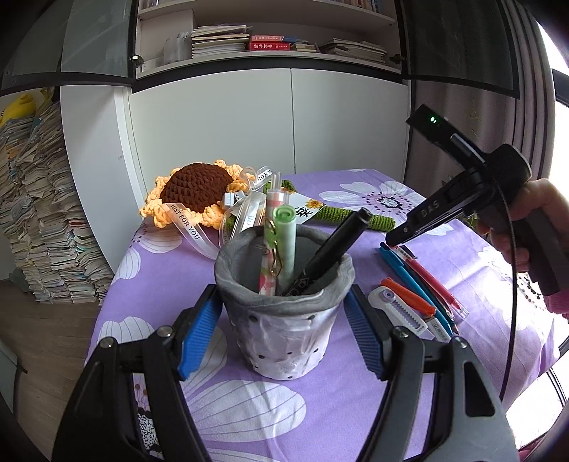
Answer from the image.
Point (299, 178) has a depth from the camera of 49.3 cm.
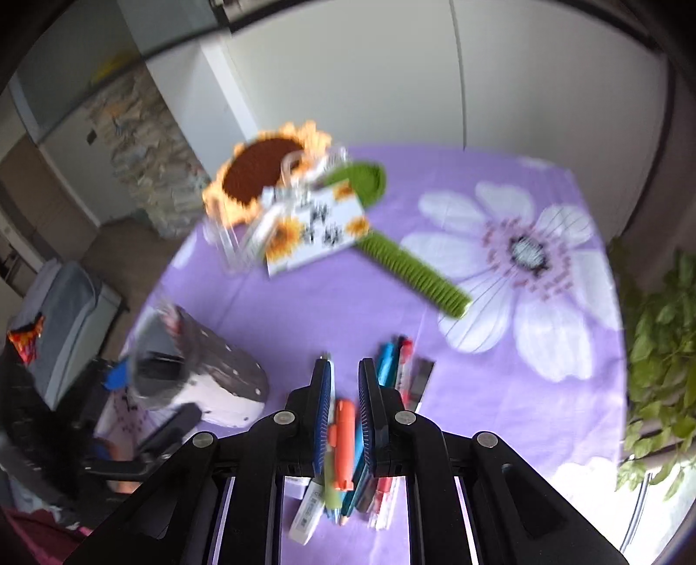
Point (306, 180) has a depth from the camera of 28.9 cm.
